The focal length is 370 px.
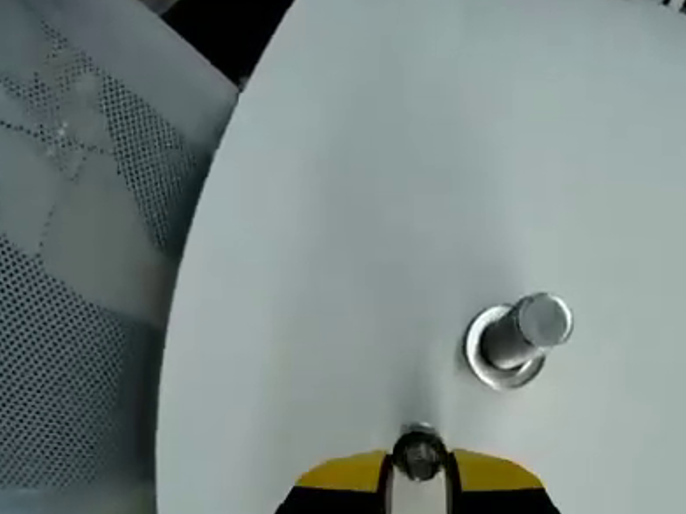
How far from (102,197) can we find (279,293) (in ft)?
0.430

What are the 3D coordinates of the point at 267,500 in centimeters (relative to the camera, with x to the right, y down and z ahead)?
(-4.1, 11.3, 14.7)

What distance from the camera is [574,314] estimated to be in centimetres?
15.4

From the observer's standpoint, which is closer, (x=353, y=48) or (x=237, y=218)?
(x=237, y=218)

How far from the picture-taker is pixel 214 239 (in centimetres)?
20.4

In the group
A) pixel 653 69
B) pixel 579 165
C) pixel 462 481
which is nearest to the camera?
pixel 462 481

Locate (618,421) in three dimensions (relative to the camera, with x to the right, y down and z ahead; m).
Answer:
(0.130, 0.079, 0.130)

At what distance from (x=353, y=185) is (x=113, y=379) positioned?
0.638ft

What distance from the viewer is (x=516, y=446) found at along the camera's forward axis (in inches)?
5.40

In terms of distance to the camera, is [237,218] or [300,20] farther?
[300,20]

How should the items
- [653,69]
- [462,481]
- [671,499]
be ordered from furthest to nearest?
[653,69] > [671,499] > [462,481]

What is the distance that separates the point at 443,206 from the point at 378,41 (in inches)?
6.11

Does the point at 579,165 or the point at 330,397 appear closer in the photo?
the point at 330,397

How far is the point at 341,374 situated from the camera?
16.4cm

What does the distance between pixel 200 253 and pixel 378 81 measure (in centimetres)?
15.6

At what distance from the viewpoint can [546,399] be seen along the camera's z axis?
0.142 m

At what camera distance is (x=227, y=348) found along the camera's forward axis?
0.585 feet

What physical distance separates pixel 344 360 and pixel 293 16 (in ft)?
0.966

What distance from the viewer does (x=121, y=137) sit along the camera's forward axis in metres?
0.196

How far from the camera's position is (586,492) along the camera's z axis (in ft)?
0.394

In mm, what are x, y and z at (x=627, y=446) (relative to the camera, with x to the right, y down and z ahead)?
(135, 91, 124)

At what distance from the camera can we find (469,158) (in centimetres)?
19.6

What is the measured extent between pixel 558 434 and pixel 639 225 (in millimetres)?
129
